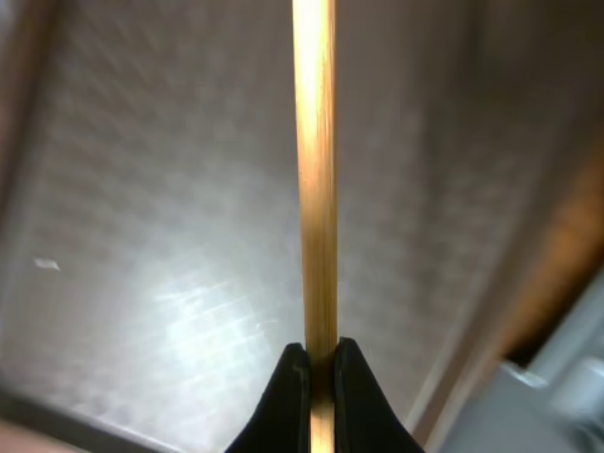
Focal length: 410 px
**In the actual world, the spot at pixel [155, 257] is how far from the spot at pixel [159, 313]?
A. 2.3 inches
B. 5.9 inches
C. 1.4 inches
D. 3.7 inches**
C

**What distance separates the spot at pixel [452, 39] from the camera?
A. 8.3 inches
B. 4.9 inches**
A

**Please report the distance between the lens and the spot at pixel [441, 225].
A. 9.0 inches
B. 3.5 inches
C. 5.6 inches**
A

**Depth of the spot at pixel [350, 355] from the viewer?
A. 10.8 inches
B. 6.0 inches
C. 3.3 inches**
C

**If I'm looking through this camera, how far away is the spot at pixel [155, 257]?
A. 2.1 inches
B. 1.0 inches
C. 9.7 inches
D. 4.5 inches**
C

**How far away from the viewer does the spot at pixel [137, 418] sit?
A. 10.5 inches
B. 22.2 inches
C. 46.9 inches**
A

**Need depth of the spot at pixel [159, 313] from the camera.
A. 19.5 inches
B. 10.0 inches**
B

